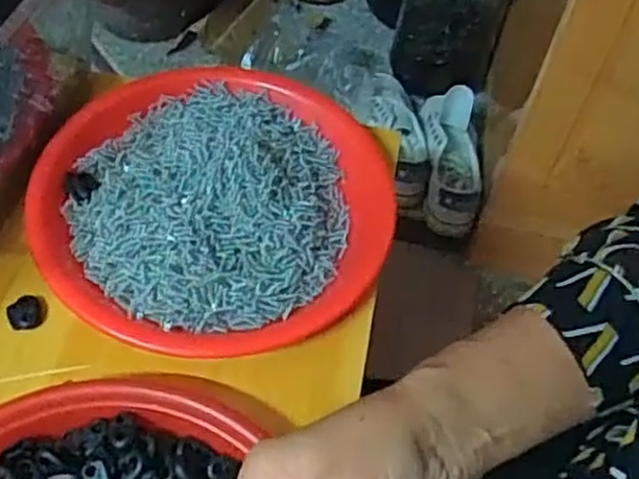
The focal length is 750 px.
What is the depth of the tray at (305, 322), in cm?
48.3
